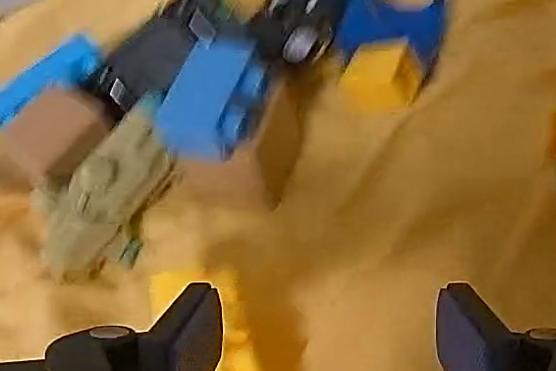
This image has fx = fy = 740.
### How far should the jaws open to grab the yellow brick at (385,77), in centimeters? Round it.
The width across the yellow brick at (385,77) works out to 3 cm.

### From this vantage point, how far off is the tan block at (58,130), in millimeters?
The tan block at (58,130) sits 229 mm from the camera.

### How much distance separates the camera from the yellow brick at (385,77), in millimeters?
The yellow brick at (385,77) lies at roughly 235 mm from the camera.

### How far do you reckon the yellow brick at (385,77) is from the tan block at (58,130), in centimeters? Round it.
The tan block at (58,130) lies at a distance from the yellow brick at (385,77) of about 11 cm.

